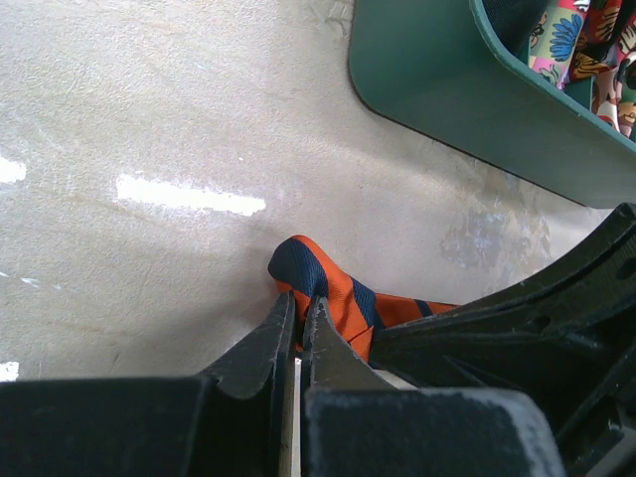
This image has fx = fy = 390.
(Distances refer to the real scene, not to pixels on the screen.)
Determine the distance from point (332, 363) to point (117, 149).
11.6 centimetres
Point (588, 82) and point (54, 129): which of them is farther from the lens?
point (588, 82)
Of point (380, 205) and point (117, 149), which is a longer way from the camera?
point (380, 205)
